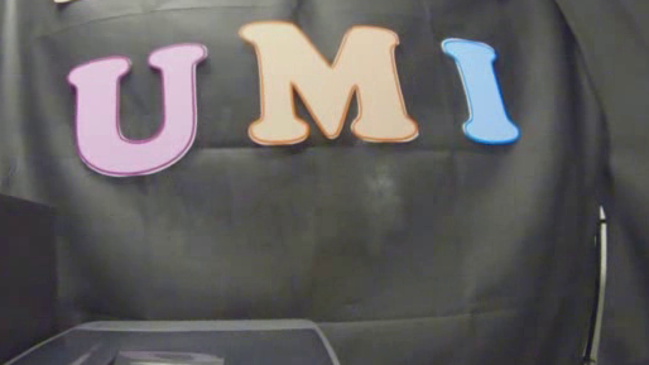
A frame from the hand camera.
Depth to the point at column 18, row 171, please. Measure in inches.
27.4 inches
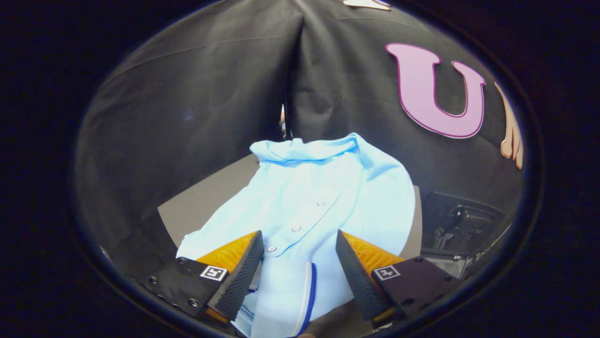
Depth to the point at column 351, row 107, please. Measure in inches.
15.7 inches
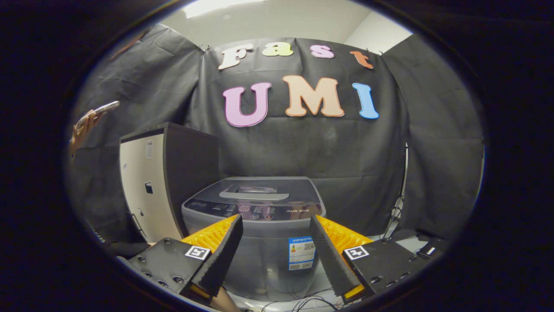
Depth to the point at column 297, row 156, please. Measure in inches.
28.6 inches
